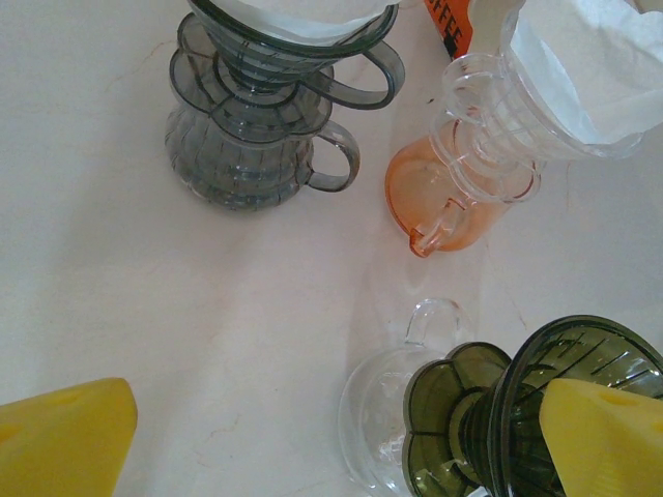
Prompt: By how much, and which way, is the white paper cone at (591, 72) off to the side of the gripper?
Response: Right 5.4 in.

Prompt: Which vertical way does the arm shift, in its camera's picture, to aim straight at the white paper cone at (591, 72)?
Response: Up.

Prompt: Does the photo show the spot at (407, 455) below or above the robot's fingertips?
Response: Below.

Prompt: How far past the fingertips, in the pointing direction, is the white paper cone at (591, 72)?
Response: 6.7 in.

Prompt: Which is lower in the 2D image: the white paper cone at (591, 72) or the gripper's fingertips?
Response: The gripper's fingertips.

